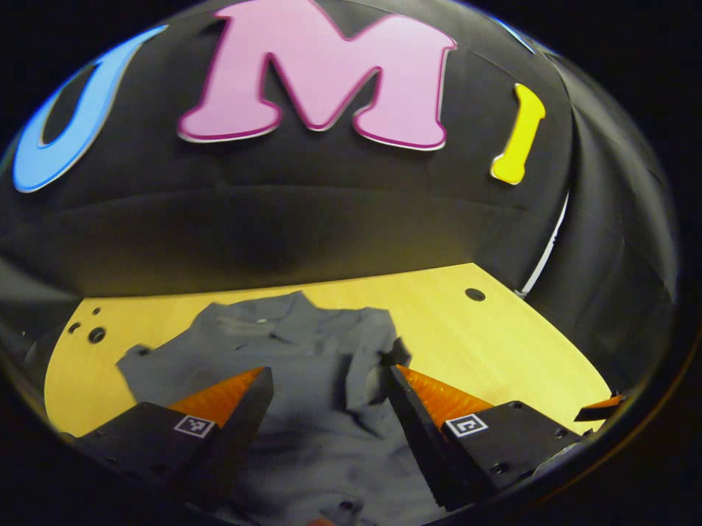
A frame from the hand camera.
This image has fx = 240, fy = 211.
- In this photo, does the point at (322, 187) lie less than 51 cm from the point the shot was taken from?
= Yes
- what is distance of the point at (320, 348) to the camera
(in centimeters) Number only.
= 33.0
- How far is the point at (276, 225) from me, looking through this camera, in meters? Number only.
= 0.333
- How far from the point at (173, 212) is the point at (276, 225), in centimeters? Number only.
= 15.8
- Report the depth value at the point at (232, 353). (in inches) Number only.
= 11.7
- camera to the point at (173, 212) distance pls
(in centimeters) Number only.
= 25.2
